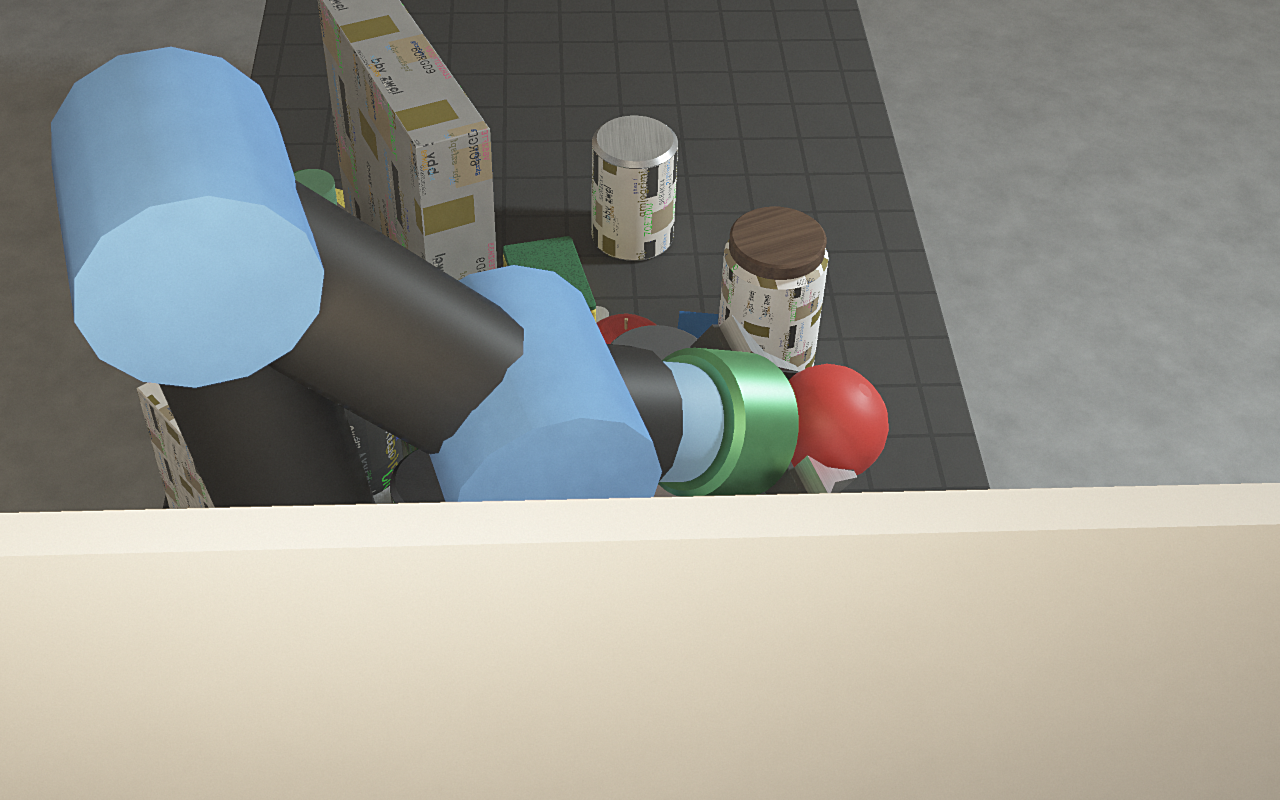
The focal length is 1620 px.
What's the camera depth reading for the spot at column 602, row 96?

162cm from the camera.

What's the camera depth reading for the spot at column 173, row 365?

68cm from the camera.

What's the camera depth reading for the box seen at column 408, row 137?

113cm from the camera.

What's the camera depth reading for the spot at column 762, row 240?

125cm from the camera.

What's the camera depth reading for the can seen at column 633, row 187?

138cm from the camera.

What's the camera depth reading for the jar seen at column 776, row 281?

124cm from the camera.

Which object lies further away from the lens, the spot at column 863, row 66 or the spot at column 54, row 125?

That's the spot at column 863, row 66.

